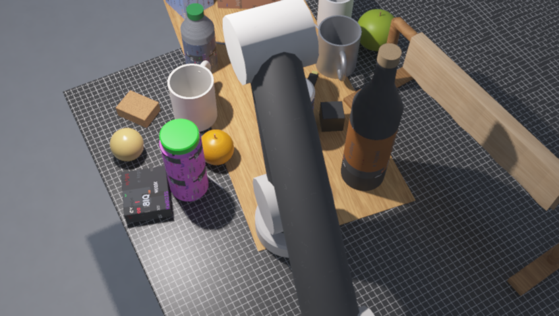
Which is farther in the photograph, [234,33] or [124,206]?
[124,206]

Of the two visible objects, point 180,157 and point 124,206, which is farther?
point 124,206

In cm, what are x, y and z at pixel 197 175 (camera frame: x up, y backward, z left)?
(-2.8, -100.3, 13.0)

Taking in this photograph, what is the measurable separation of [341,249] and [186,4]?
712 mm

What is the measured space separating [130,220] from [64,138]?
1174 mm

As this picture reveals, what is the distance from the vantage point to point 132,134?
1071 millimetres

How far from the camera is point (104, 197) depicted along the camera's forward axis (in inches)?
77.69

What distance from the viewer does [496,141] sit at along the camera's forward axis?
3.143 ft

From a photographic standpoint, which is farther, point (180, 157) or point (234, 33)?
point (180, 157)

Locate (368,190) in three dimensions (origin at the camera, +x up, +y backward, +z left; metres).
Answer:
(-0.055, -1.075, -0.150)

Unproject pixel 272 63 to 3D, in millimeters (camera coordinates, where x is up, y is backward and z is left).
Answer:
(114, -768, 8)

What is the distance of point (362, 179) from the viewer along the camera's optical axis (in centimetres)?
104.5

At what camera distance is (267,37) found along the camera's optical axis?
76.2 centimetres

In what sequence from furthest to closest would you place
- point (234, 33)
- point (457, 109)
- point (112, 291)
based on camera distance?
1. point (112, 291)
2. point (457, 109)
3. point (234, 33)

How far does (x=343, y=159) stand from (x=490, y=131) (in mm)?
236

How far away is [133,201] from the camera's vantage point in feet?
3.374

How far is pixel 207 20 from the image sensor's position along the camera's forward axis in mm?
1128

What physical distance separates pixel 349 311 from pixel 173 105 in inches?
21.11

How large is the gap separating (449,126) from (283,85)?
49.9 cm

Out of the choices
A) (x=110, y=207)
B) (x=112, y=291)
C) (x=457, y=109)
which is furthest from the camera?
(x=110, y=207)

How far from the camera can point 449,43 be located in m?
1.271

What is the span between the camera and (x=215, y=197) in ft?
3.500

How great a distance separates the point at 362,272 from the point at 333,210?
0.905 ft
